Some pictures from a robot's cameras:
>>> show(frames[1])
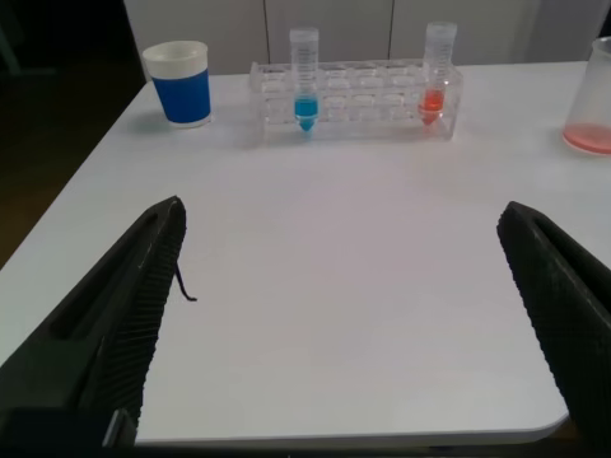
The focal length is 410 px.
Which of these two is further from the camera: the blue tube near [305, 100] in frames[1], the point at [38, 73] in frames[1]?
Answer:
The point at [38, 73] in frames[1].
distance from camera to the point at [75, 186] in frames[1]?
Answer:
Approx. 44.0 cm.
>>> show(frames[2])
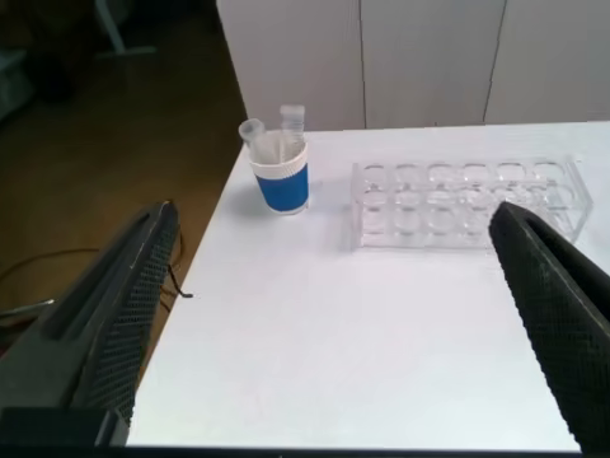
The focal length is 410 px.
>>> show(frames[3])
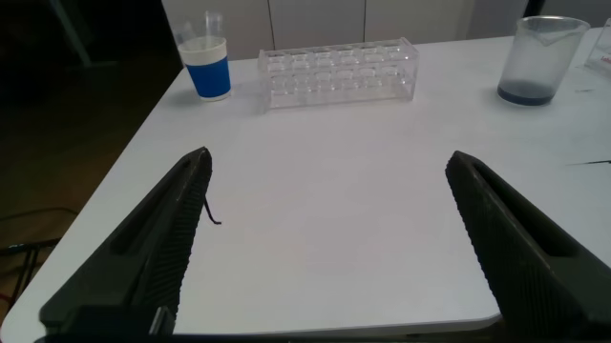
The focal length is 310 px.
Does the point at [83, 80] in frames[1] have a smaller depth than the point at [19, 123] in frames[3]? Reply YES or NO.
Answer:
NO.
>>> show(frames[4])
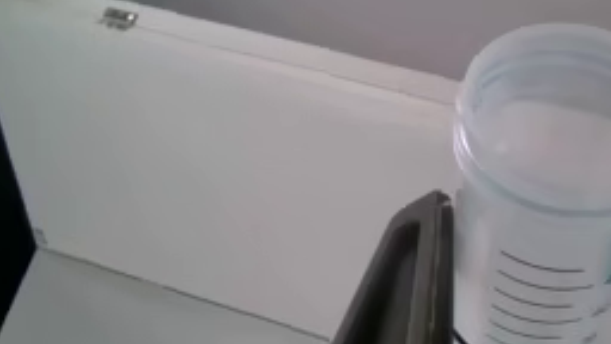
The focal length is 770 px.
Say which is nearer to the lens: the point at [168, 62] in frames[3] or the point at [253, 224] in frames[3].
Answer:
The point at [253, 224] in frames[3].
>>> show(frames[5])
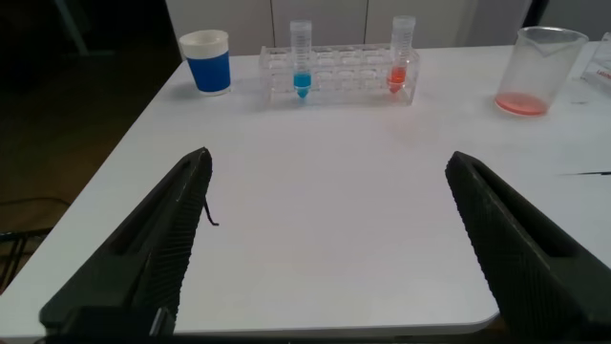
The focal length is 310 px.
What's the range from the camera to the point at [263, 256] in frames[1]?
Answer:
Approx. 35.0 cm.
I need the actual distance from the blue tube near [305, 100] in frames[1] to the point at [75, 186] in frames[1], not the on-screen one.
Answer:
Approx. 26.8 cm.
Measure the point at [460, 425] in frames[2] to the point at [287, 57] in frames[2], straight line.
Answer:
Approx. 115.1 cm.
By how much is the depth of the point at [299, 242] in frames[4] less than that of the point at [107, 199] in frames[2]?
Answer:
83.5 cm.
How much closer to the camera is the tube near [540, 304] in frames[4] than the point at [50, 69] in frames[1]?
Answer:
271.2 cm.
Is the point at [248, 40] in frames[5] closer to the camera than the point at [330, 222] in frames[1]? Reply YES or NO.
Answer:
NO.
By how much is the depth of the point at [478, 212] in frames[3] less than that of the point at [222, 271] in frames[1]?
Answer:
24.4 cm.
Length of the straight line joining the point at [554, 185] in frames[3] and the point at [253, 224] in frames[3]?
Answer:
Approx. 32.2 cm.
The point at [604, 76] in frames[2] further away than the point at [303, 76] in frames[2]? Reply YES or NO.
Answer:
NO.
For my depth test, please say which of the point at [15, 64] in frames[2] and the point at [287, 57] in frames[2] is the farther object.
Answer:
The point at [15, 64] in frames[2].
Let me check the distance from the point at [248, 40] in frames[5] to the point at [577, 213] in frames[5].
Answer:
Approx. 127.6 cm.
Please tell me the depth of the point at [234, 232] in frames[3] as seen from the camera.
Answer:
Approx. 31.4 cm.
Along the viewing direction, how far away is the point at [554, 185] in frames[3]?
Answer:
Approx. 32.6 cm.
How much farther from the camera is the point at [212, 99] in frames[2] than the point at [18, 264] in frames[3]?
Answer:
109.0 cm.
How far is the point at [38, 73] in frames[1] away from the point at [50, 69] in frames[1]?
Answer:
Approx. 7.8 cm.
